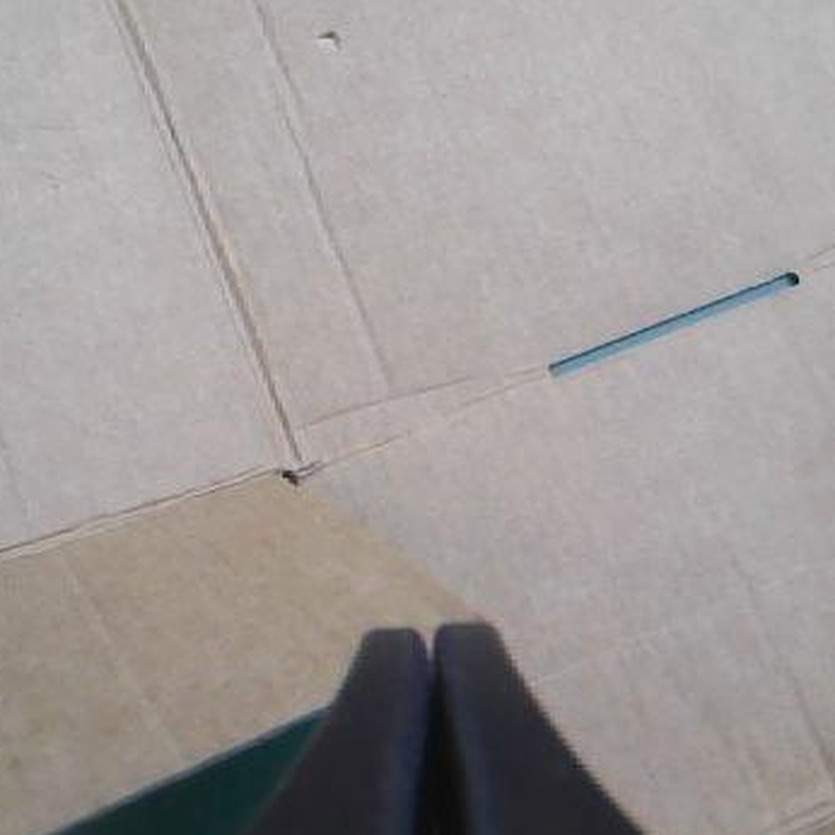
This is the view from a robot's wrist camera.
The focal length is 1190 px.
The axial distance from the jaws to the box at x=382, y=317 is 14.5 centimetres.
